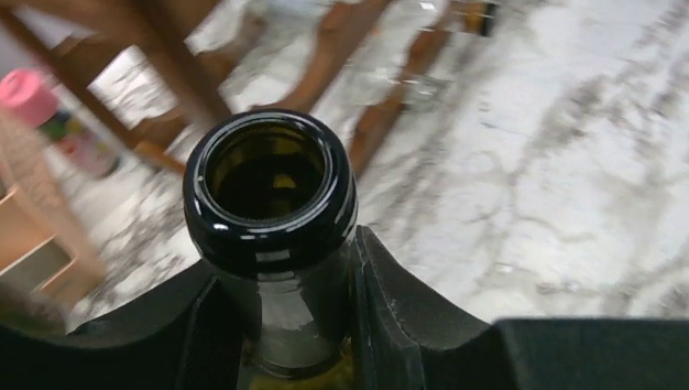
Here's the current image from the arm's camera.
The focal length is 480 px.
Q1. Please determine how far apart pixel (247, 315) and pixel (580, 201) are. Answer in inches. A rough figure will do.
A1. Approx. 13 inches

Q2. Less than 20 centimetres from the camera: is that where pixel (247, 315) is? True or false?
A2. True

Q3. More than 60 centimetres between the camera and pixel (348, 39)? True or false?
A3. False

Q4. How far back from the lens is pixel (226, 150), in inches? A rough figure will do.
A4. Approx. 4 inches

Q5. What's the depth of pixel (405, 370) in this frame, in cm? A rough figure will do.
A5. Approx. 6 centimetres

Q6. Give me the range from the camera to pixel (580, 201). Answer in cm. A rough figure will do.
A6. Approx. 37 centimetres

